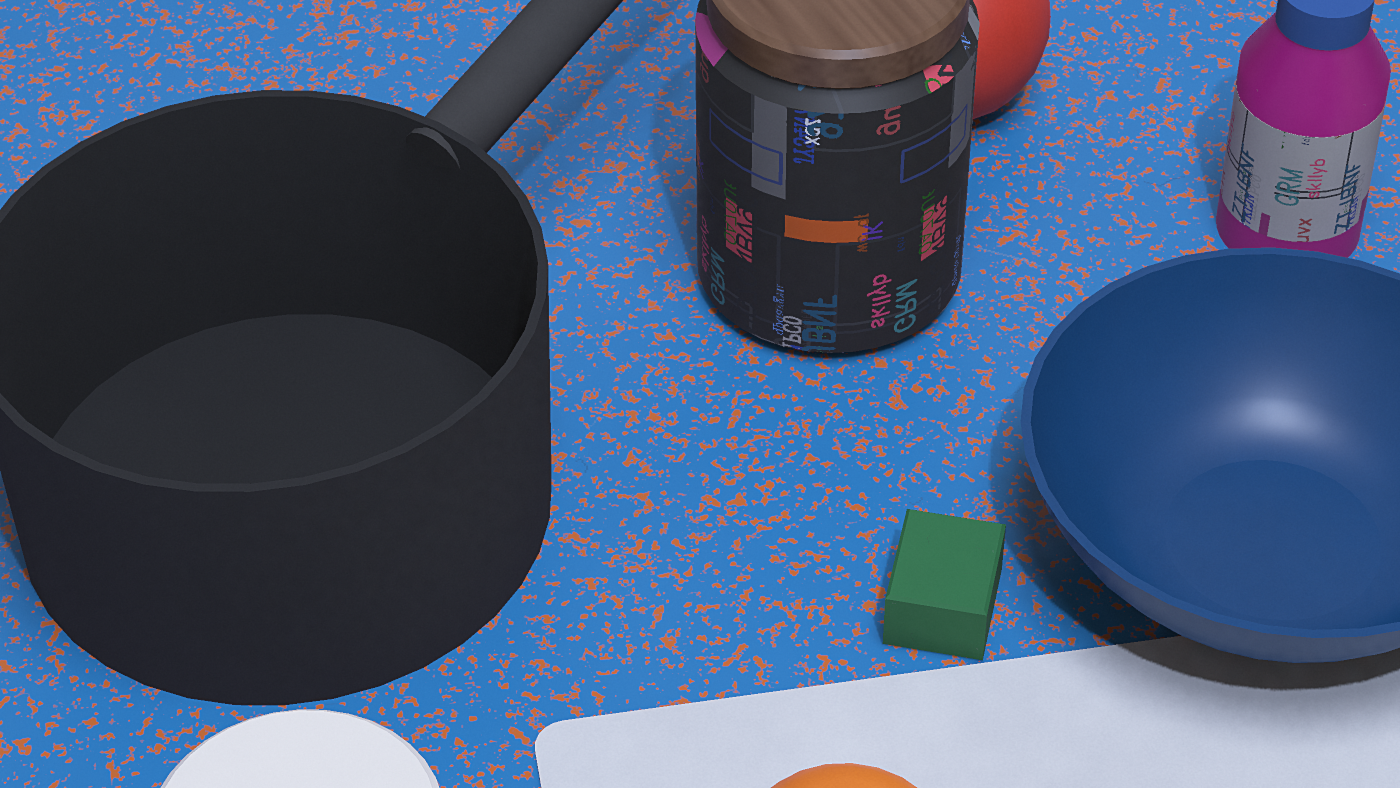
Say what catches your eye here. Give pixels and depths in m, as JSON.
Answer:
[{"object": "block", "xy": [944, 584], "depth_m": 0.950}, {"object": "bowl", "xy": [1232, 448], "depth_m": 1.010}]

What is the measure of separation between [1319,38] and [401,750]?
39.8 cm

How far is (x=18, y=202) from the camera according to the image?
96.3 cm

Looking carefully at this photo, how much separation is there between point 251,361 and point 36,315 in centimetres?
8.0

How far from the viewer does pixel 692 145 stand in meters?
1.122

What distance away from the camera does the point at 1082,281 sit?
1073 millimetres

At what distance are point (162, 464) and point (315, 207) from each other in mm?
95

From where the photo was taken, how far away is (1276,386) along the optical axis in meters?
1.015

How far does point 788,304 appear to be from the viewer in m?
1.030

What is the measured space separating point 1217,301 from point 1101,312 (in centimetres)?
4.2

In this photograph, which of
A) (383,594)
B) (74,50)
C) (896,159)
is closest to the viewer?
(383,594)

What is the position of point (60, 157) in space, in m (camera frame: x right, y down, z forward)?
(-0.194, -0.072, 0.976)

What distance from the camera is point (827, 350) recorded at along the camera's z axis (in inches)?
40.98

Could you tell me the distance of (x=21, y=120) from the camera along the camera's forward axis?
3.719ft

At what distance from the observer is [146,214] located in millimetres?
1011

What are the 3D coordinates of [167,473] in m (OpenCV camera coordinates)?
(-0.167, 0.025, 1.008)

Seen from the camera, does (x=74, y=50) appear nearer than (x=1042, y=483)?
No

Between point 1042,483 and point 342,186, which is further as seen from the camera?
point 342,186
